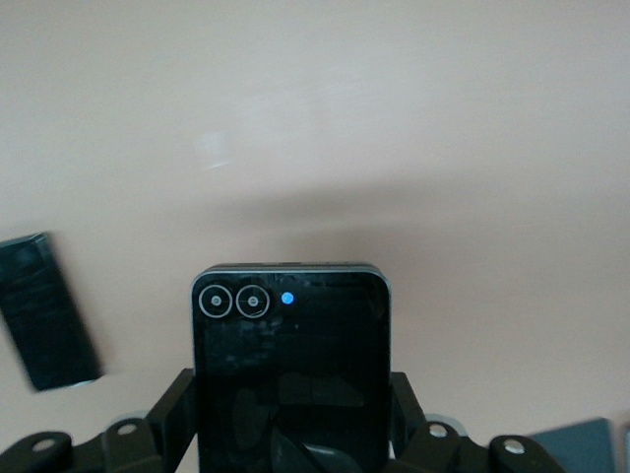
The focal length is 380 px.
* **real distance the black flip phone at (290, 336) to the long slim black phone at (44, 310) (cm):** 35
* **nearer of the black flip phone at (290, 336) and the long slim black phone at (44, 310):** black flip phone
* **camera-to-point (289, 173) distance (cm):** 35
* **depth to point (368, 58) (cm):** 32
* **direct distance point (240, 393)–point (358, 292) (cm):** 6
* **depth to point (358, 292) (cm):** 14
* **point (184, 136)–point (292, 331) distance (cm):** 26
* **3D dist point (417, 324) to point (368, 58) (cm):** 25
